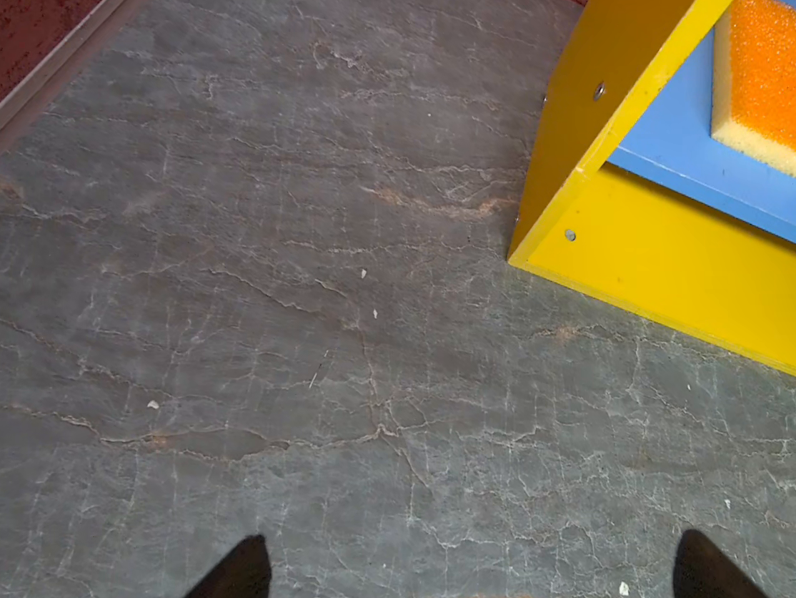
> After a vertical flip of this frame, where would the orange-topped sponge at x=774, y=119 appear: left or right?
Right
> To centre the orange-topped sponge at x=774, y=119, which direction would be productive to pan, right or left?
Right
